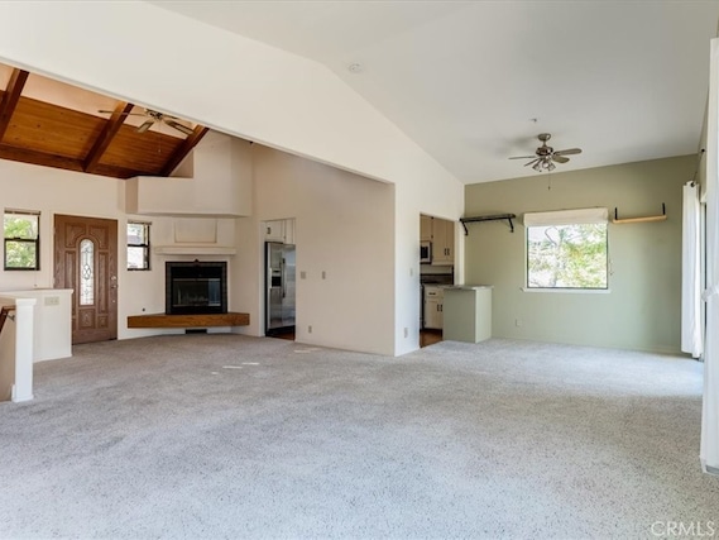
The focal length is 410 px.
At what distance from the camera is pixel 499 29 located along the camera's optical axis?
3833 millimetres

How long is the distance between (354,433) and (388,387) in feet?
4.15

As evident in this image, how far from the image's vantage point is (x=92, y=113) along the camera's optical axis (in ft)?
20.9

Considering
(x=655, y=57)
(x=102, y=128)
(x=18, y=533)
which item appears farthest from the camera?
(x=102, y=128)

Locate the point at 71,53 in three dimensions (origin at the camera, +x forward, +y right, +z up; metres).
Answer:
(2.92, -2.01, 1.51)

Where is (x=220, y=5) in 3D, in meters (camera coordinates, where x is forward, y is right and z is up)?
(3.47, -1.16, 2.20)

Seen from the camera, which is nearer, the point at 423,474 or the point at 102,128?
the point at 423,474

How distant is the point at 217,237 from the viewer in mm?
8290

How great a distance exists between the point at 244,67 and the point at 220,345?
442 cm

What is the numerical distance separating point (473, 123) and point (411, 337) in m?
3.15

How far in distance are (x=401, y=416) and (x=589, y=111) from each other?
4.22 meters

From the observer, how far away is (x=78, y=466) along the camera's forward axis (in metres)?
2.61

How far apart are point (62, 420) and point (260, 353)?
9.56 ft

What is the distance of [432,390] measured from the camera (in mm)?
4234

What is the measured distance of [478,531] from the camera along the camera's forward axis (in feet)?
6.33

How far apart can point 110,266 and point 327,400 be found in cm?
572

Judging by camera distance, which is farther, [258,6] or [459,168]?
[459,168]

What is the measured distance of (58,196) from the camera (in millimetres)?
6964

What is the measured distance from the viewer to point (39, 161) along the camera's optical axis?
675 centimetres

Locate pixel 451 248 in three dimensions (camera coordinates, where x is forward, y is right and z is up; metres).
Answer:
(8.37, 1.87, 0.43)

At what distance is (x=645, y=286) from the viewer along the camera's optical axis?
6.09m

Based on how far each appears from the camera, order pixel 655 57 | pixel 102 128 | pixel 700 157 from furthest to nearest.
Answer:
pixel 102 128
pixel 700 157
pixel 655 57
